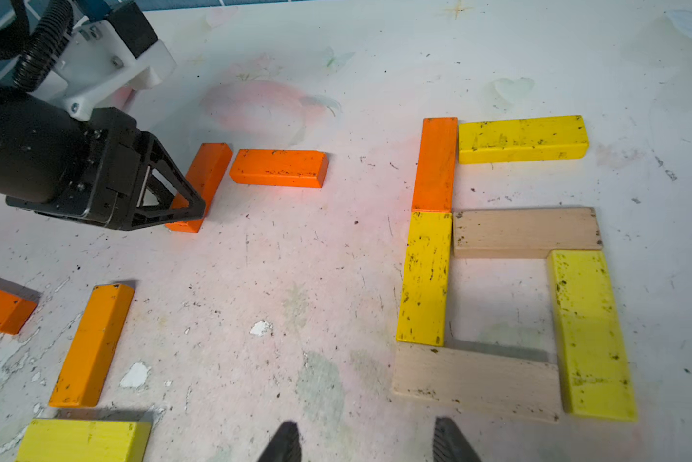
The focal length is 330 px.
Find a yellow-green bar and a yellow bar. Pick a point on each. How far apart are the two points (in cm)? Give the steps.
Yellow-green bar: pixel (422, 312), depth ~ 21.0 cm
Yellow bar: pixel (598, 393), depth ~ 17.2 cm
Offset across the image ~ 9.0 cm
Depth offset = 21.0 - 17.2 = 3.8 cm
Straight-line distance = sqrt(offset across the image**2 + depth offset**2) = sqrt(9.0**2 + 3.8**2) = 9.8 cm
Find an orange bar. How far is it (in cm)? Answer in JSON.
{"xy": [0, 310], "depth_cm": 28.9}
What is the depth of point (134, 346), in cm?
26.0
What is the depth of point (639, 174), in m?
0.237
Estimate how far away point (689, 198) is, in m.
0.222
